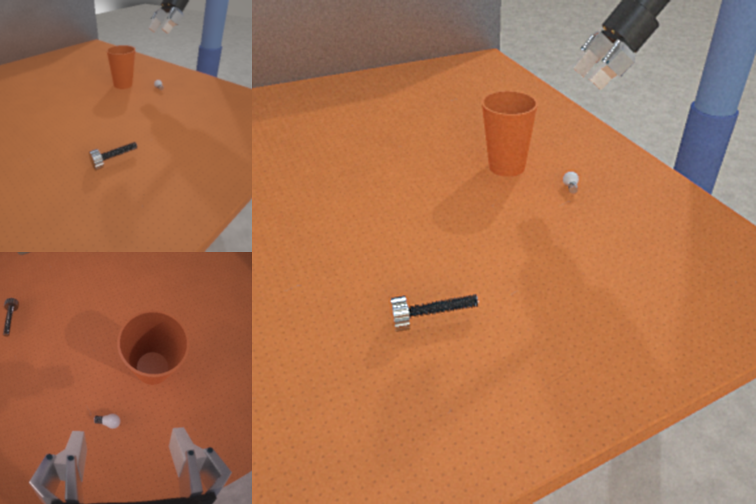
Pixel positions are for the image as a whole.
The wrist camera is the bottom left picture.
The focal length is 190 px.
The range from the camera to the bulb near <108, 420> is 28.6 centimeters.
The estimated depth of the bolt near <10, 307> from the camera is 36.9 centimeters.
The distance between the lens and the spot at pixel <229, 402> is 28.9 centimeters.
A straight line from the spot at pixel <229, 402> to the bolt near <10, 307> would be 50.5 centimeters long.
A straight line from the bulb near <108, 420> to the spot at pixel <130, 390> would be 6.5 centimeters long.
